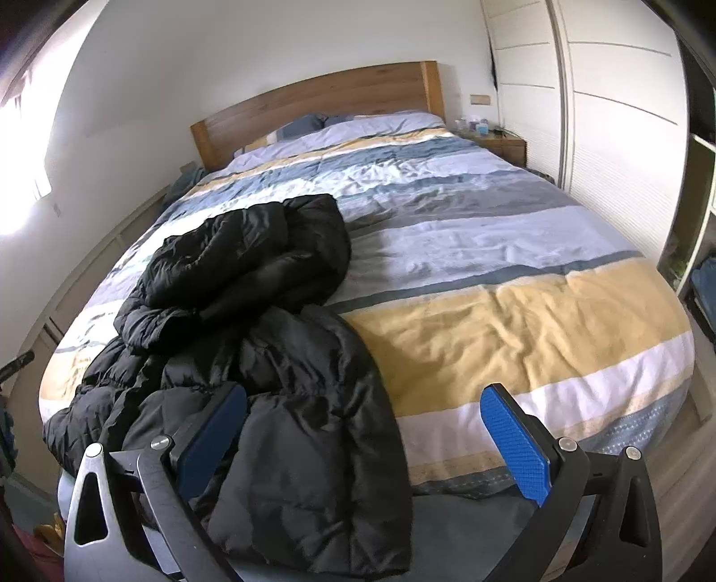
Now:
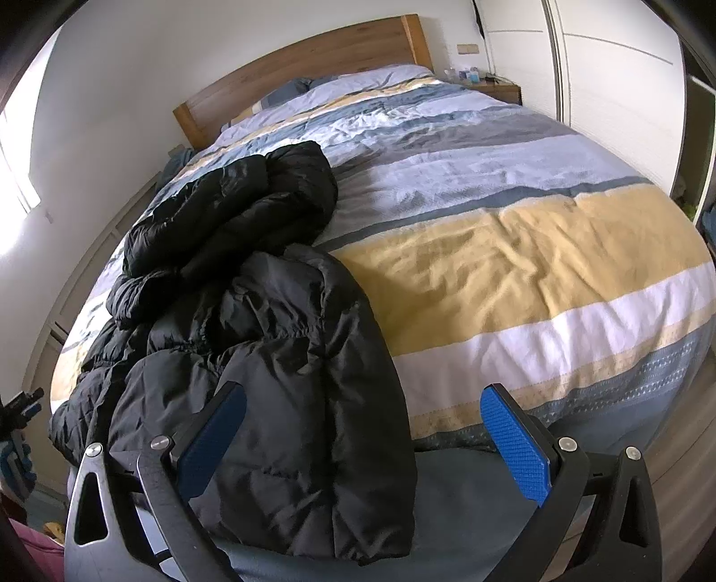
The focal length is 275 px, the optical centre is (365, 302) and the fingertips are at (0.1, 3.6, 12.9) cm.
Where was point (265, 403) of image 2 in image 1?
[294, 452]
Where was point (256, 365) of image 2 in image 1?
[283, 419]
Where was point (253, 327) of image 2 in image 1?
[273, 380]
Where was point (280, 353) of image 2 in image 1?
[304, 410]
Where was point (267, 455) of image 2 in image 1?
[299, 494]
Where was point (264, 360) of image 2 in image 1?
[291, 415]
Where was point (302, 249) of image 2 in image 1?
[318, 311]
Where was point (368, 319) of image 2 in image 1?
[379, 388]
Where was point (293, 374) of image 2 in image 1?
[318, 430]
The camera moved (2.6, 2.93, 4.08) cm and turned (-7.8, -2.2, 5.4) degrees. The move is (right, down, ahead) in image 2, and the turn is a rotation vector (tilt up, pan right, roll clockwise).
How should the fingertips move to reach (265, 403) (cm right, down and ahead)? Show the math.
Match in image 1: (294, 452)
Lens distortion: large, but it has little effect on this depth
Without the rotation = (294, 452) rotated by (7.8, 2.2, -5.4) degrees = (321, 411)
Disparity in x = 321 − 265 = 56 px
Pixels from centre = 321 − 365 = -44 px
Depth = (focal length × move right − pixels from centre × move ahead) / disparity = (275 × 2.6 − (-44) × 4.08) / 56 = (715 − (-179.52)) / 56 = 894.52 / 56 = 16.0 cm
Right of the camera ≈ -6.4 cm
Down from the camera ≈ 6.5 cm
From the fingertips = (right, down, depth) − fingertips = (-6.4, 6.5, 16.0) − (0.1, 3.6, 12.9) = (-6.5, 2.9, 3.1) cm
Would closing now pinch that exact spot? no
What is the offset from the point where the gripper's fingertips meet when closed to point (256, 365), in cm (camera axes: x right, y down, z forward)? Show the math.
Match in image 1: (283, 419)
Lens distortion: large, but it has little effect on this depth
Without the rotation = (283, 419) rotated by (7.8, 2.2, -5.4) degrees = (307, 382)
Disparity in x = 307 − 256 = 51 px
Pixels from centre = 307 − 365 = -58 px
Depth = (focal length × move right − pixels from centre × move ahead) / disparity = (275 × 2.6 − (-58) × 4.08) / 51 = (715 − (-236.64)) / 51 = 951.64 / 51 = 18.7 cm
Right of the camera ≈ -8.0 cm
Down from the camera ≈ 4.7 cm
From the fingertips = (right, down, depth) − fingertips = (-8.0, 4.7, 18.7) − (0.1, 3.6, 12.9) = (-8.1, 1.1, 5.8) cm
Would closing now pinch that exact spot? no
